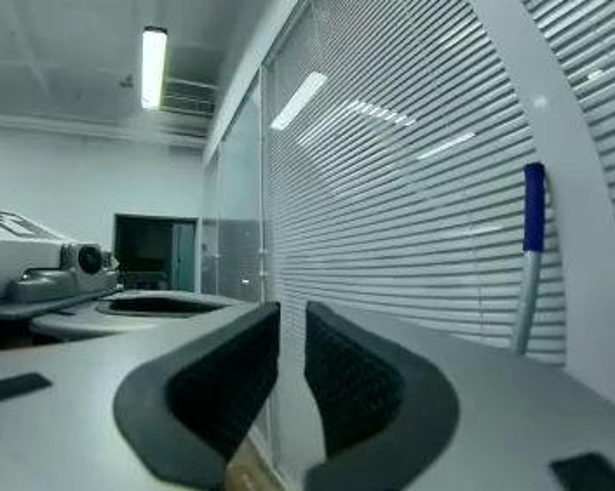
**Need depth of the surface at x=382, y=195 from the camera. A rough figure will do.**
0.7 m.

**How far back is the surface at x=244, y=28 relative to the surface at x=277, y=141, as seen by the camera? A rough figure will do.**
0.5 m.

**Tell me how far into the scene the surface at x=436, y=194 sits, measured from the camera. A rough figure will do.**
0.5 m.

